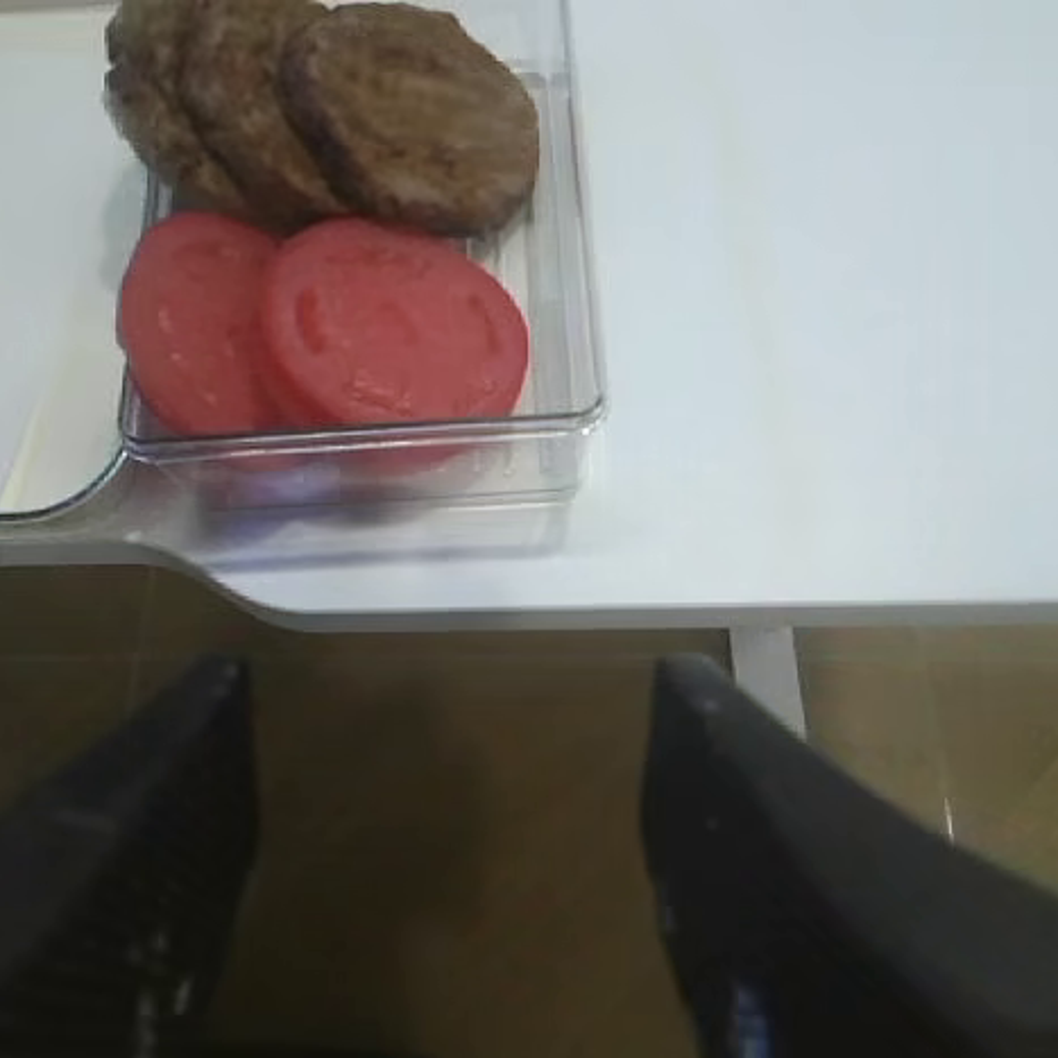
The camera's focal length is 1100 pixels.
Give me the width of the red tomato disc at pixel x=189, y=318, please. (in mm) Number only. 42
Depth reading at the brown patty at pixel x=420, y=125? (in mm) Number only. 355
Judging from the image, how far is the brown patty at pixel x=420, y=125 from the red tomato disc at pixel x=189, y=318? (in mm) Number only. 101
